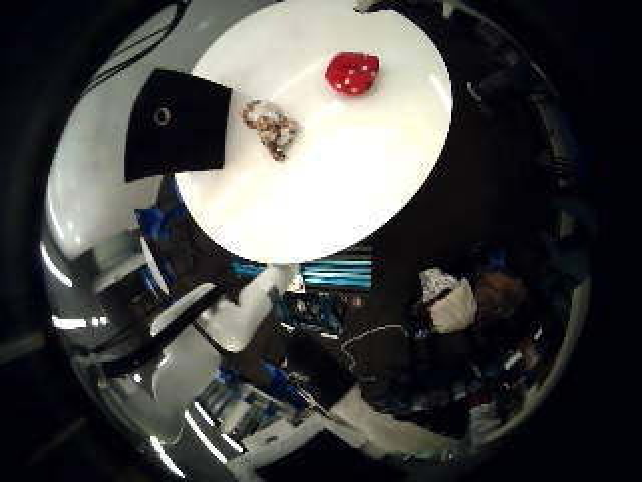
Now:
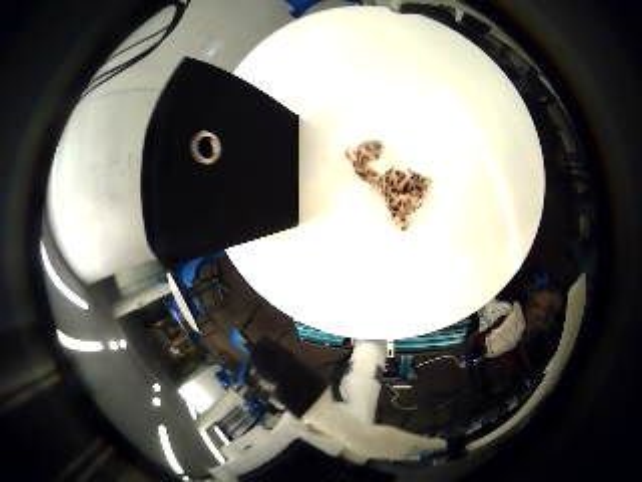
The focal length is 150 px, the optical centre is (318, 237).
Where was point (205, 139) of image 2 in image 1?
[162, 112]
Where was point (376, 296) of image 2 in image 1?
[270, 218]
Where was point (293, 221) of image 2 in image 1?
[218, 162]
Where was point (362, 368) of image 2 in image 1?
[257, 282]
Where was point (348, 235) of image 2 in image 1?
[250, 170]
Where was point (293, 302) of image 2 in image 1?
[222, 231]
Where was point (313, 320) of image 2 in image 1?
[235, 247]
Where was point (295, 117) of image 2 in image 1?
[228, 90]
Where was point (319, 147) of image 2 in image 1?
[239, 110]
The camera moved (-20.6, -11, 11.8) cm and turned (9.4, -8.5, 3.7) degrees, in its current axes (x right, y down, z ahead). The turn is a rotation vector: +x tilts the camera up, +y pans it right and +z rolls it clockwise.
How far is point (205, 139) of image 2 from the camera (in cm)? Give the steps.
Same point in image 1: (162, 112)
Lens distortion: too large to triangulate
Depth ≈ 13.4 cm
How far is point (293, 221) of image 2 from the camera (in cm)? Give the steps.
Same point in image 1: (218, 162)
Lens distortion: too large to triangulate
Depth ≈ 34.3 cm
